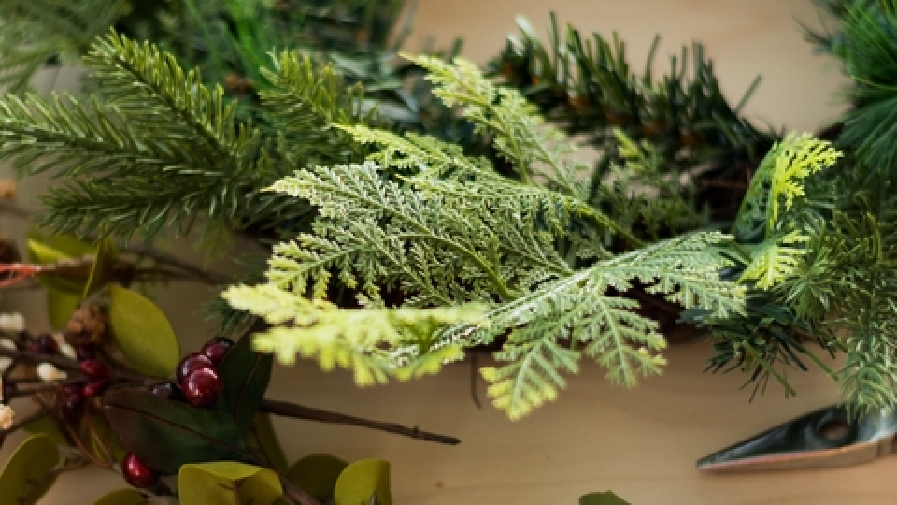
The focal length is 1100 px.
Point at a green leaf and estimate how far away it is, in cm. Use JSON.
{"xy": [170, 431], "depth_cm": 29.8}
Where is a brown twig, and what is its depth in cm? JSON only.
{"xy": [350, 421], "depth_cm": 33.1}
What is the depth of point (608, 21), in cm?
40.9
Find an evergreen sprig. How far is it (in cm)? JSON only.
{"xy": [641, 111], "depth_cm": 34.2}
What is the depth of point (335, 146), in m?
0.299
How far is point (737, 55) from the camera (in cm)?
39.9
